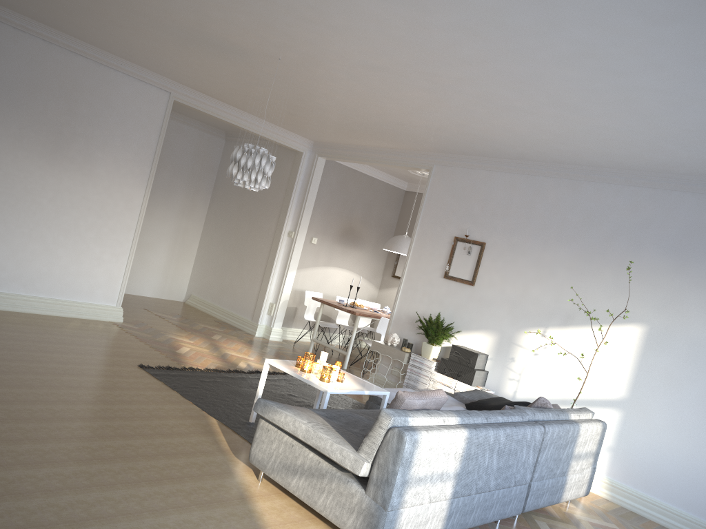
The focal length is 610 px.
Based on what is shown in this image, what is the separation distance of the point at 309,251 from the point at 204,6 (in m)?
4.97

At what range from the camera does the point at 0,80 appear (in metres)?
5.71

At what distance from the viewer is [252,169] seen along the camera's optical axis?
479cm

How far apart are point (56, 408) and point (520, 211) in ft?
14.7

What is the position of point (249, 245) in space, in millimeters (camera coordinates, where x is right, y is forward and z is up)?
(-1497, 8881, 416)

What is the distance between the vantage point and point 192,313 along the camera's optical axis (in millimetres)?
8915

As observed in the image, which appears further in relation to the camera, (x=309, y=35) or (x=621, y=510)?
(x=621, y=510)

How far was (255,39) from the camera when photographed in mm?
4509

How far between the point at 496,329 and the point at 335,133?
9.93ft

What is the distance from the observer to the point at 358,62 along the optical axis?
439cm

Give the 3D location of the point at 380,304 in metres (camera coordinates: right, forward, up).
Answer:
(0.46, 9.99, -0.50)

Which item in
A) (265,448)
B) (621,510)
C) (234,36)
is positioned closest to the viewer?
(265,448)

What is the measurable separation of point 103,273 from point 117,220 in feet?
2.00

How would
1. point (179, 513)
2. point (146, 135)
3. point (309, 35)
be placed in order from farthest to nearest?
point (146, 135)
point (309, 35)
point (179, 513)

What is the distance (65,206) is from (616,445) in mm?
5772

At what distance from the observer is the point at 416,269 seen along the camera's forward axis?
6924mm

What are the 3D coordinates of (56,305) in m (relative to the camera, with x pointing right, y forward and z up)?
(-3.13, 6.46, -0.33)

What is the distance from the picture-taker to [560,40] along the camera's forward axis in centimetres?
315

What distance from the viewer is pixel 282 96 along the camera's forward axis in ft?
20.1

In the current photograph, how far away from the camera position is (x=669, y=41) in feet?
9.38

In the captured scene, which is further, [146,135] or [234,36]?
[146,135]

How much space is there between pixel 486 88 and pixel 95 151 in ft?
14.0

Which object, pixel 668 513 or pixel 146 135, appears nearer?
pixel 668 513
